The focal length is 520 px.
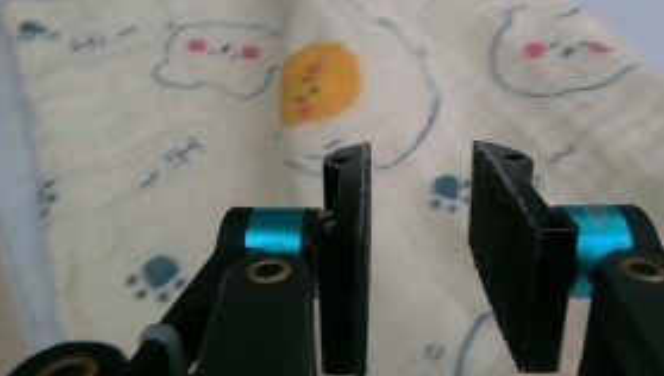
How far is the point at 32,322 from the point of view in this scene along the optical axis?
0.159 metres

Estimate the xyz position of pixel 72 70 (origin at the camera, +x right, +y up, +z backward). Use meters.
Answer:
(-0.110, 0.051, -0.227)

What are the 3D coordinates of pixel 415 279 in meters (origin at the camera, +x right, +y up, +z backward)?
(0.026, -0.029, -0.162)

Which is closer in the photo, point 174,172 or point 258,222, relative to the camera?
point 258,222

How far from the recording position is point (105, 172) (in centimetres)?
19.2

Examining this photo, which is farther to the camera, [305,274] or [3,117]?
[3,117]

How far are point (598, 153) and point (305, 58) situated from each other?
0.392ft

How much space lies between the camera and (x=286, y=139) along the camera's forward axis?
7.50 inches

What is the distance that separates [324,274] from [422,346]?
8.6 centimetres

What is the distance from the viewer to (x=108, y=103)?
0.700 ft

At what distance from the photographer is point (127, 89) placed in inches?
8.59

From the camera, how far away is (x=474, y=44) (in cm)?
22.7

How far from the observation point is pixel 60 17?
250mm

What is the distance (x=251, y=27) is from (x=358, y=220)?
0.188 metres

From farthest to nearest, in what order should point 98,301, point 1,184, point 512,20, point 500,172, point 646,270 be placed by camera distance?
point 512,20
point 1,184
point 98,301
point 500,172
point 646,270

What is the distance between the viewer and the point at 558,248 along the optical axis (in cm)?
7.0

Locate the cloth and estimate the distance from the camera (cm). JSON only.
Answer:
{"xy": [220, 98], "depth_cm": 21.4}

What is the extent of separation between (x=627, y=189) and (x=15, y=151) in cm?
22.2
